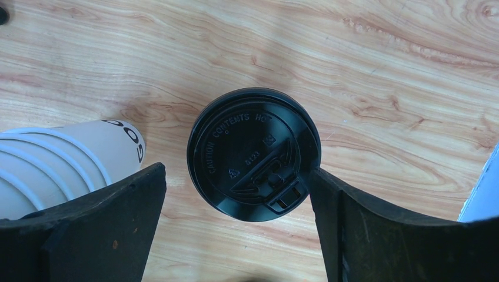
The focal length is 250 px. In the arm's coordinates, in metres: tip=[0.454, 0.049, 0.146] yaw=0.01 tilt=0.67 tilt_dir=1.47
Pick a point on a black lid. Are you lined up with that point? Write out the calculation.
Black lid: pixel (253, 147)
Spot straight below the gripper: (236, 166)
Offset right in the image ~ 0.011 m
Offset up in the image ~ 0.012 m
Image right, in the arm's axes = (cos(yaw), sin(yaw)) = (cos(0.01), sin(0.01)) = (1.000, 0.010)
Image up, in the arm's axes = (-sin(yaw), cos(yaw)) = (-0.010, 1.000)
Move = offset right * image right + offset up * image up = 0.011 * (1.000, 0.010) + 0.012 * (-0.010, 1.000) = (0.011, 0.012) m
Target = tip + move = (0.454, 0.049) + (0.011, 0.012) = (0.465, 0.061) m
Length of the move = sqrt(0.011**2 + 0.012**2) = 0.016 m
Lined up (within 0.02 m)? 0.016 < 0.02, so yes
